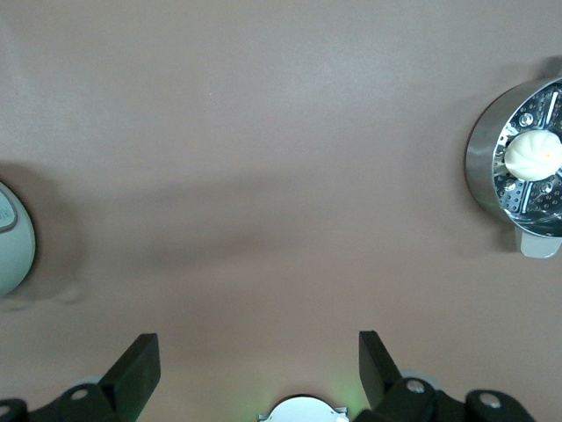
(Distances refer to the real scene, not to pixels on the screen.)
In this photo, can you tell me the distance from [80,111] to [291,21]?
1.192 ft

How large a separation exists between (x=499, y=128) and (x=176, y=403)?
2.504 feet

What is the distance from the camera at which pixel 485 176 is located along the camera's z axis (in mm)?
506

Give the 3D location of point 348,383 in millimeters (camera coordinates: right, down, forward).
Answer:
(128, 339, 668)

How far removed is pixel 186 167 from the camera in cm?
56.6

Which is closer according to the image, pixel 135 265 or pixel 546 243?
pixel 546 243

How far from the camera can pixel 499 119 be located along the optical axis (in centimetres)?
49.0

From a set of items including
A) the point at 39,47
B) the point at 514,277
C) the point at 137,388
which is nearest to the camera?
the point at 137,388

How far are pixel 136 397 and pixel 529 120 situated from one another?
0.642m

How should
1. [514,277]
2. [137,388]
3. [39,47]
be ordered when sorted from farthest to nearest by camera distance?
[514,277] > [39,47] > [137,388]

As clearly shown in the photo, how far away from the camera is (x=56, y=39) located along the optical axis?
1.699ft

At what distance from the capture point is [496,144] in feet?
1.550

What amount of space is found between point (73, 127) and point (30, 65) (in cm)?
10.9

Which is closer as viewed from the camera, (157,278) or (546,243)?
(546,243)

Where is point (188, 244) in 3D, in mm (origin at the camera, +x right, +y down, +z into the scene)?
(-168, 57, 600)

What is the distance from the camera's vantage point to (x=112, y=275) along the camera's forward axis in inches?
24.35

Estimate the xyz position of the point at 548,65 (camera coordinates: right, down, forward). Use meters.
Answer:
(0.405, -0.224, 0.515)

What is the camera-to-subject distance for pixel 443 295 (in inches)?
24.28

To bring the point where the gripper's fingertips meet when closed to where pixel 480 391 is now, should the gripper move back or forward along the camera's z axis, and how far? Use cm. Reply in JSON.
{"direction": "back", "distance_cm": 6.3}

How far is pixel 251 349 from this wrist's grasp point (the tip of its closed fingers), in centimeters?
53.2

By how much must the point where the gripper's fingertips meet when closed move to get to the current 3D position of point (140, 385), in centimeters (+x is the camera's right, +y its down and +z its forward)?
(-4.4, 0.7, -3.4)

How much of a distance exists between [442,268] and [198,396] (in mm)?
537

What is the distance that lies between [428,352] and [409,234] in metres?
0.247

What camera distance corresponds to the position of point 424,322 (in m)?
0.631

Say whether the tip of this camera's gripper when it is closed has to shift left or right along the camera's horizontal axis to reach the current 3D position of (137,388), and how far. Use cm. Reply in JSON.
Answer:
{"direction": "left", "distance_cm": 4.4}

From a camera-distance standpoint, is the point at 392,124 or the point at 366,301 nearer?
the point at 392,124

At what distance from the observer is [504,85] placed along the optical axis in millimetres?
523
